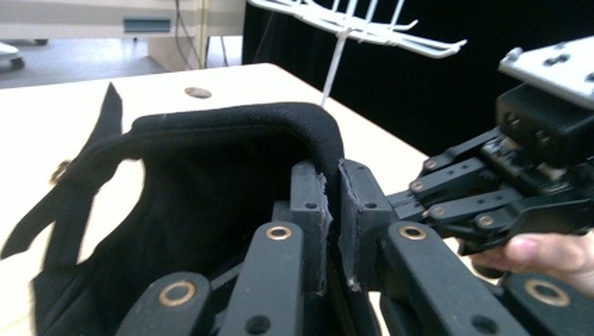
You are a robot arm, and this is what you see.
**Does this frame include the cap? Answer yes or no.**
Yes

**From this vantage point, how far off is the spot at (425, 115), in cm? Digits only.**
101.5

